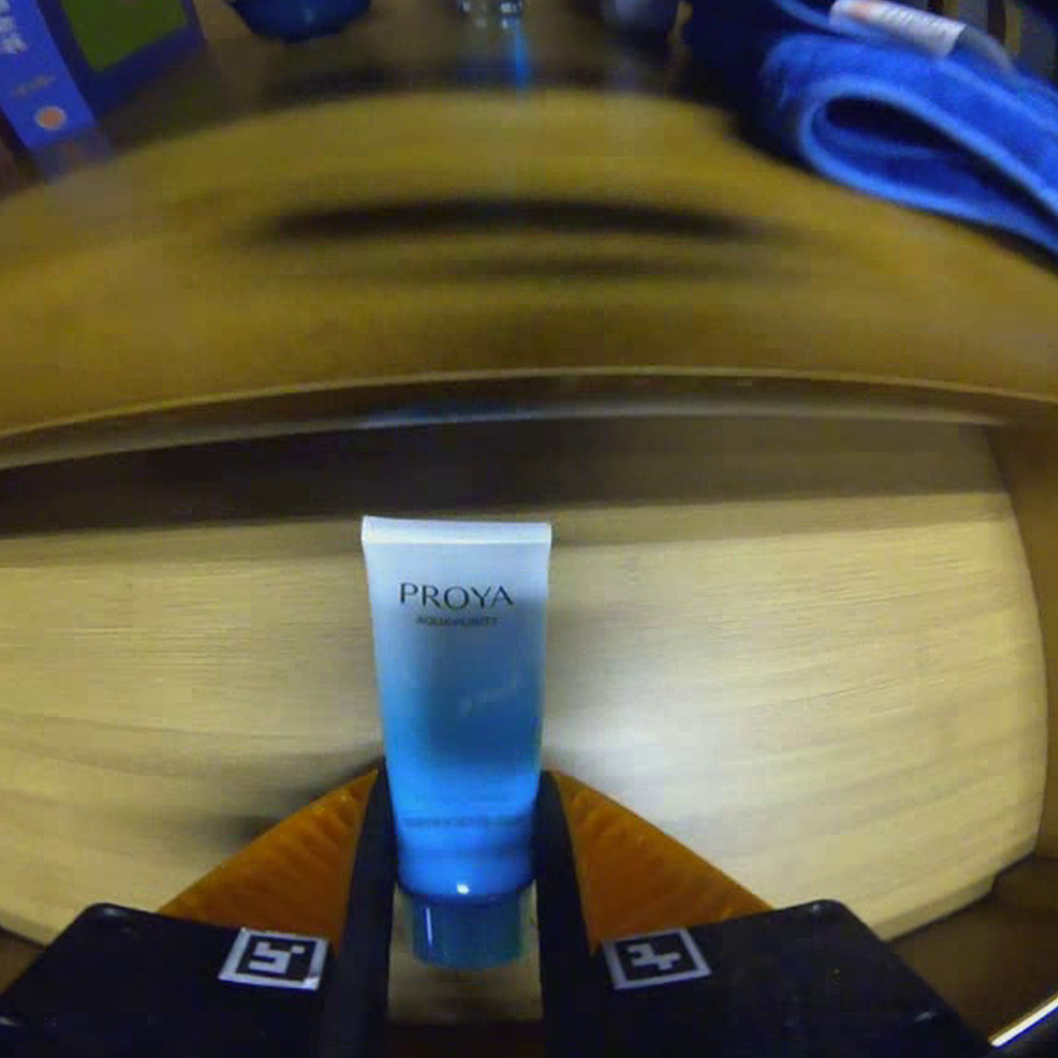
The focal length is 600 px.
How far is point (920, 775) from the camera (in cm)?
16.1
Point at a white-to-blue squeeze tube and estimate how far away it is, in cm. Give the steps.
Position in the image: (458, 692)
Edge pixels: (384, 742), (542, 747)
Size in the image = sqrt((542 - 384)^2 + (747 - 742)^2) = 158 px
Real size ≈ 3.3 cm
Distance = focal length * real size / size in the image = 600 * 3.3 / 158 = 12.5 cm
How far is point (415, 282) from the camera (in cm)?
8.3
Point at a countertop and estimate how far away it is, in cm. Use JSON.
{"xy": [384, 306], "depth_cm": 8.2}
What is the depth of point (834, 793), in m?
0.163
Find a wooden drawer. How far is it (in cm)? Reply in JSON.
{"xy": [107, 710], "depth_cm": 17.9}
